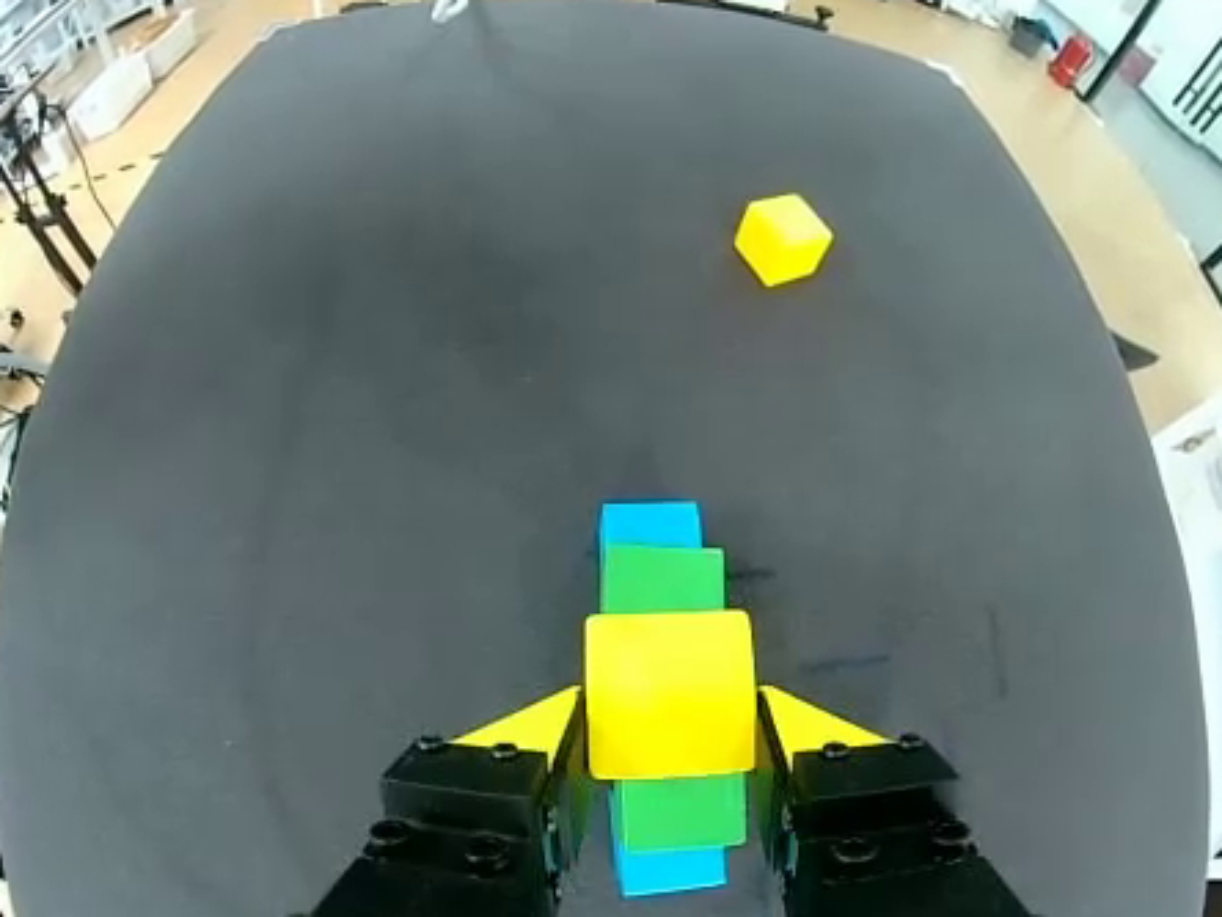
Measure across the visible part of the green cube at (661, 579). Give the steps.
Physical span: about 3.0 cm
Endpoints: (601, 579), (722, 579)
Apparent span = 722 - 601 = 121 px
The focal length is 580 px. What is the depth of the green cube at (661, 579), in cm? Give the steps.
Depth = focal length * physical span / apparent span = 580 * 3.0 / 121 = 14.4 cm
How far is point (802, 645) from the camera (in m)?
0.204
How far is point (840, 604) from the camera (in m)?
0.213
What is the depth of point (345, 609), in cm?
17.5
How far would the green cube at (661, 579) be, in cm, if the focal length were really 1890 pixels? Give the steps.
Depth = focal length * physical span / apparent span = 1890 * 3.0 / 121 = 46.9 cm
